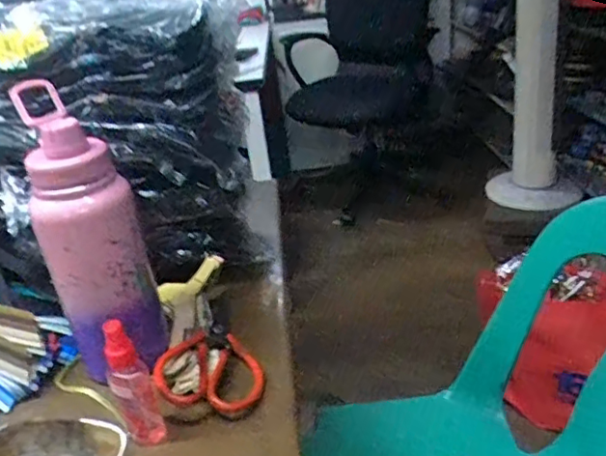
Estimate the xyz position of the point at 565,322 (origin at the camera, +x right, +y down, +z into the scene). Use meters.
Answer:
(0.615, 0.220, 1.350)

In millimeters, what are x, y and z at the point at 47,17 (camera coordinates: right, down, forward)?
(-263, -216, 591)

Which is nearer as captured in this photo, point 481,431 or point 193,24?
point 193,24

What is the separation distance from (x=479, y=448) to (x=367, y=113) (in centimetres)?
221.9

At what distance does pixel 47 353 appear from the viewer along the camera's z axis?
58.1cm

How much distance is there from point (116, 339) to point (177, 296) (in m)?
0.201

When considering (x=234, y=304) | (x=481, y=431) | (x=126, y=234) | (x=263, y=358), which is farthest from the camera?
(x=481, y=431)

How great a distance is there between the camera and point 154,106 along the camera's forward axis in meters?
0.630

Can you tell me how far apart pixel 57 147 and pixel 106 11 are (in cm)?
18.8

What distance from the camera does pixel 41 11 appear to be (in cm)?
59.7

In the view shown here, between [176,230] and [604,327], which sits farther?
[604,327]

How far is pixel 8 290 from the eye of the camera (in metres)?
0.652

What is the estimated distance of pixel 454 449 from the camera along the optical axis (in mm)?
854

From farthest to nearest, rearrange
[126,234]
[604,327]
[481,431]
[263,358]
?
[604,327]
[481,431]
[263,358]
[126,234]

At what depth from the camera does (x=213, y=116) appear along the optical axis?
652 mm

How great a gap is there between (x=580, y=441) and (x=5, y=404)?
77.7 centimetres

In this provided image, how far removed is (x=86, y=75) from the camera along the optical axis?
1.943ft

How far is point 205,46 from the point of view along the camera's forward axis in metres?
0.632

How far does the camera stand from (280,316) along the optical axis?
30.34 inches

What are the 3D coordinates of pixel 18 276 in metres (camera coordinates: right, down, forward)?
(-0.332, 0.057, 0.670)

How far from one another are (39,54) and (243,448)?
43.2cm

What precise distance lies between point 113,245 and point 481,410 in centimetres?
62.1

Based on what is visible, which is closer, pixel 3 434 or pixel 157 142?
pixel 3 434
